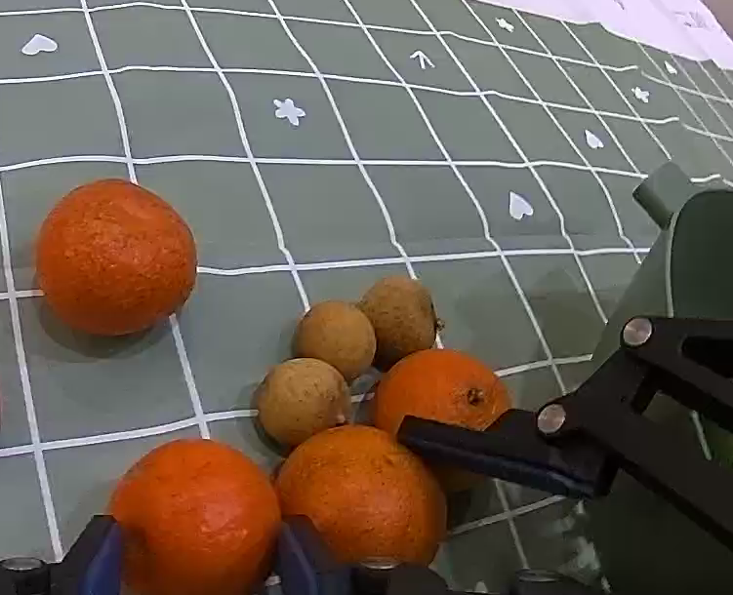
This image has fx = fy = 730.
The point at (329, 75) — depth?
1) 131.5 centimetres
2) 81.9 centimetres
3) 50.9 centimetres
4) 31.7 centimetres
4
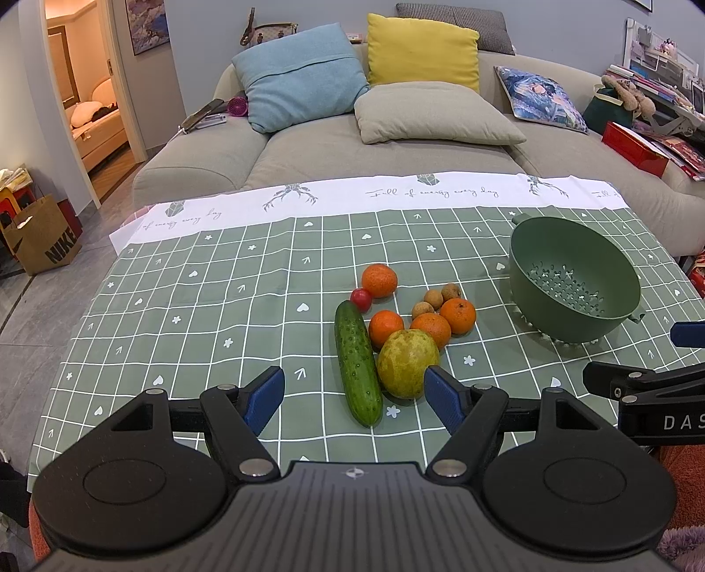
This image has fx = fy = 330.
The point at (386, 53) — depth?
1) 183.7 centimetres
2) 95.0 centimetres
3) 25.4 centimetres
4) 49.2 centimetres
2
